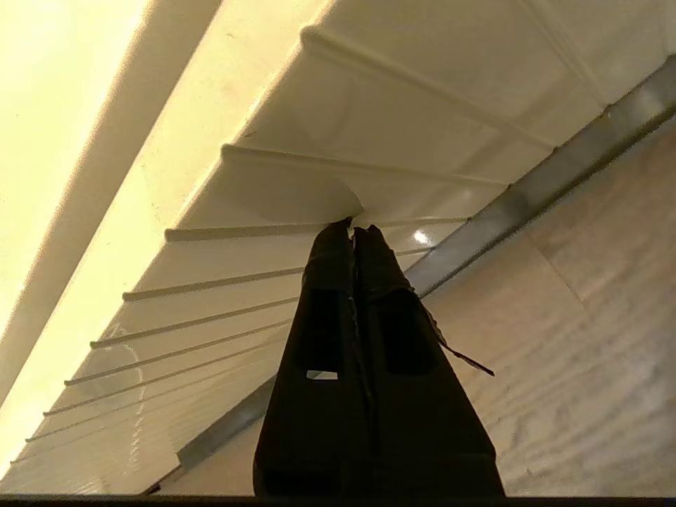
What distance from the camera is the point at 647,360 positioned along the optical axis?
399mm

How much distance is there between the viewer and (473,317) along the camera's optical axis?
481mm

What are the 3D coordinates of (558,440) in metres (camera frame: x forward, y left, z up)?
(0.442, -0.204, -0.174)

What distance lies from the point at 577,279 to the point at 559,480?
191 millimetres

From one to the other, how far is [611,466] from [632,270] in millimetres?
174

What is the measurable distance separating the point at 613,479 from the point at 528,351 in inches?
4.97

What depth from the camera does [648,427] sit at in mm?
402

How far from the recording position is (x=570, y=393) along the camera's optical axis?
0.43 meters

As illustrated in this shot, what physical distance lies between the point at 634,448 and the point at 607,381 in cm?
5.9

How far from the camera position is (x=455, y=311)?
1.622ft

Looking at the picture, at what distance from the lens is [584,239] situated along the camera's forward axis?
424 millimetres

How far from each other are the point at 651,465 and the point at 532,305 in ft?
0.52

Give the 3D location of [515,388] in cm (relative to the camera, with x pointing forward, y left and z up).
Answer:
(46.2, -17.1, -13.1)

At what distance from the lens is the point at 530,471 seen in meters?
0.46

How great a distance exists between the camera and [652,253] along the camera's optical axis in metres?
0.40

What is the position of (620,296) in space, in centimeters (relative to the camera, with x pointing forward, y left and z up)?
(40.9, -23.8, -3.6)

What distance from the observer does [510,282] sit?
458 mm

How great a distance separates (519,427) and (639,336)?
13.9 cm
